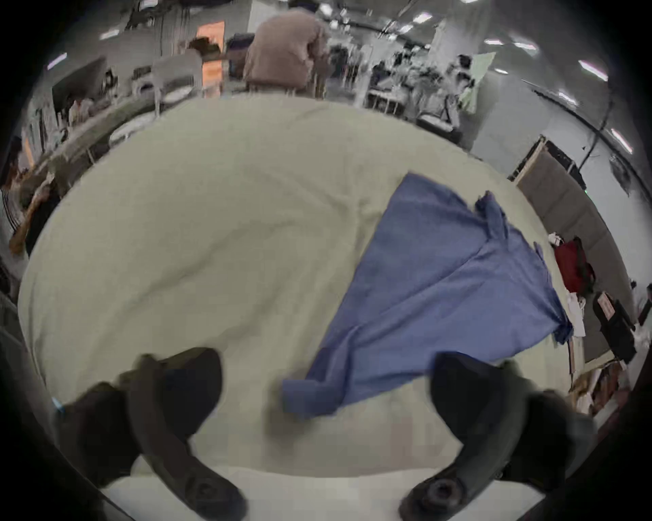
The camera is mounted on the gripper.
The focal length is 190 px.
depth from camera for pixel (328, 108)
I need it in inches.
It's about 21.6 in away.
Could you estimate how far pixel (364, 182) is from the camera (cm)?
About 30.2 cm from the camera.
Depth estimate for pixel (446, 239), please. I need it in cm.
It's about 26.7 cm away.
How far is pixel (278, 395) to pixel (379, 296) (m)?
I get 0.134 m.
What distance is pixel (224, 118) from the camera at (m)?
Roughly 0.399 m from the viewpoint.
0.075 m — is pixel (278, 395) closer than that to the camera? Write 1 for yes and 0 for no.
0
